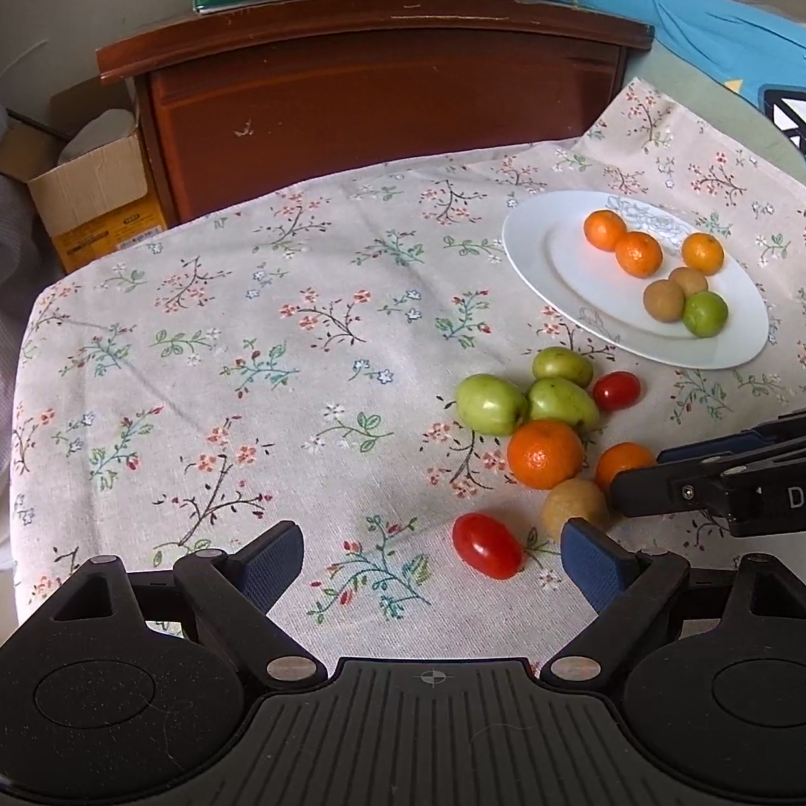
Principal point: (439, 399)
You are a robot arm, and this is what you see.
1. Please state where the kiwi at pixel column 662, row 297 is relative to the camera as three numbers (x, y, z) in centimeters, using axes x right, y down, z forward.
(14.0, -7.0, 27.1)
